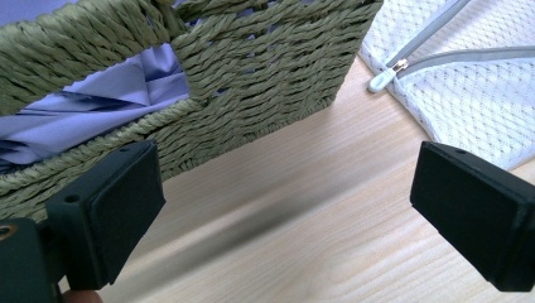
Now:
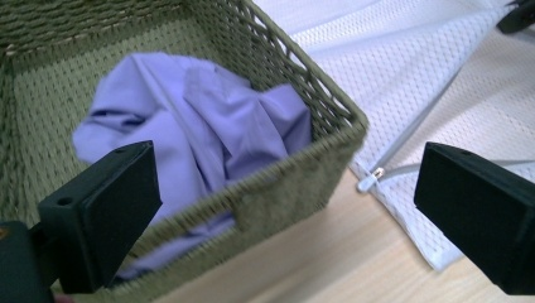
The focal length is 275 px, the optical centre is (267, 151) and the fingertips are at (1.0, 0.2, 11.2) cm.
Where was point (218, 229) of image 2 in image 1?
[166, 102]
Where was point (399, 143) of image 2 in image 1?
[432, 29]
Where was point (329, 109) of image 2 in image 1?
out of view
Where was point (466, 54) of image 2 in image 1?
out of view
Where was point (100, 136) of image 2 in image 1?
out of view
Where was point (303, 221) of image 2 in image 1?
[299, 122]
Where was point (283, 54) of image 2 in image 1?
out of view
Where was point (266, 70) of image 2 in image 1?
out of view
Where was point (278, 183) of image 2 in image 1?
[258, 20]
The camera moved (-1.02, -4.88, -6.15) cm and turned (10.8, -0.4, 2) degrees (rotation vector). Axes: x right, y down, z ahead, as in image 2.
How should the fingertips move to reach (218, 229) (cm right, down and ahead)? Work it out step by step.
Match in image 1: (166, 102)
Lens distortion: small
With the camera's turn undone = (166, 102) rotated by (-10.8, 0.4, -2) degrees = (169, 158)
Parallax in y = 158 − 229 = -71 px
Pixels from centre = 158 − 151 = 7 px
Depth = (focal length × move down − pixels from centre × move ahead) ÷ parallax = (275 × (-4.88) − 7 × (-6.15)) ÷ (-71) = (-1342 − (-43.05)) ÷ (-71) = -1298.95 ÷ (-71) = 18.3 cm
Right of the camera = (x − centre x) × depth ÷ focal length = (218 − 267) × 18.3 ÷ 275 = -3.3 cm
Down from the camera = (y − centre y) × depth ÷ focal length = (229 − 151) × 18.3 ÷ 275 = 5.2 cm
Offset = (right, down, depth) − fingertips = (-3.3, 5.2, 18.3) − (1.0, 0.2, 11.2) = (-4.3, 5.0, 7.1) cm
Is that point where the fingertips would close? no
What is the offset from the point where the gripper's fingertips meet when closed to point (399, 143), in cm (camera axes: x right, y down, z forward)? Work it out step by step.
Match in image 1: (432, 29)
Lens distortion: small
With the camera's turn undone = (432, 29) rotated by (-10.8, 0.4, -2) degrees = (421, 81)
Parallax in y = 81 − 143 = -62 px
Pixels from centre = 81 − 151 = -70 px
Depth = (focal length × move down − pixels from centre × move ahead) ÷ parallax = (275 × (-4.88) − (-70) × (-6.15)) ÷ (-62) = (-1342 − 430.5) ÷ (-62) = -1772.5 ÷ (-62) = 28.6 cm
Right of the camera = (x − centre x) × depth ÷ focal length = (399 − 267) × 28.6 ÷ 275 = 13.7 cm
Down from the camera = (y − centre y) × depth ÷ focal length = (143 − 151) × 28.6 ÷ 275 = -0.8 cm
Offset = (right, down, depth) − fingertips = (13.7, -0.8, 28.6) − (1.0, 0.2, 11.2) = (12.7, -1.0, 17.4) cm
Is that point where the fingertips would close? no
